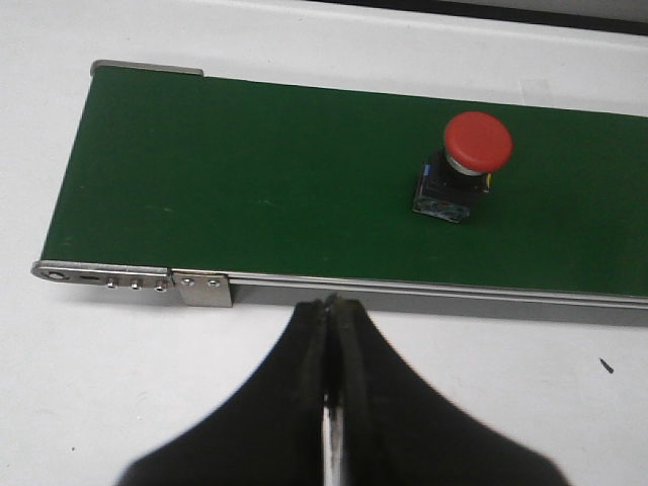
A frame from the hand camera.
**Question:** Is the red button at (478, 139) small enough across to fit a 2 cm opening?
**Answer:** no

**Question:** Distance of the red button at (478, 139) from the lens? Reply in plain English.
**Answer:** Around 27.9 cm.

